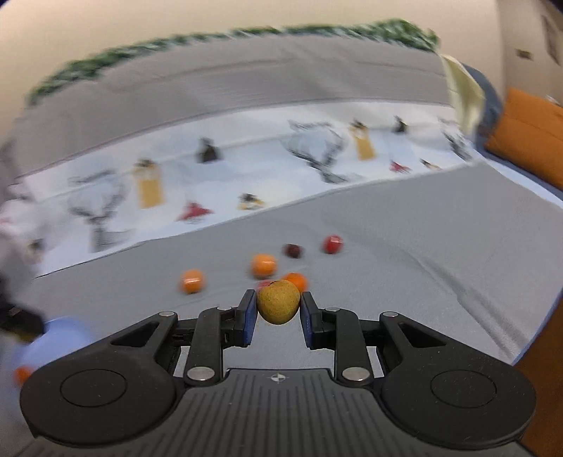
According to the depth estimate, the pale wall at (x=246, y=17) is 64.1cm from the camera.
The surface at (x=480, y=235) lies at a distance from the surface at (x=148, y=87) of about 85.8cm.
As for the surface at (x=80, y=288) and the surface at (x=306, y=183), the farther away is the surface at (x=306, y=183).
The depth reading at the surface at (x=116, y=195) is 57.5cm.
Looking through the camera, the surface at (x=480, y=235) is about 43.8cm away.
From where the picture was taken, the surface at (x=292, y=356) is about 28.9cm away.
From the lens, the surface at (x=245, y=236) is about 52.0cm away.
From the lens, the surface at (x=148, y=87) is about 53.7cm away.
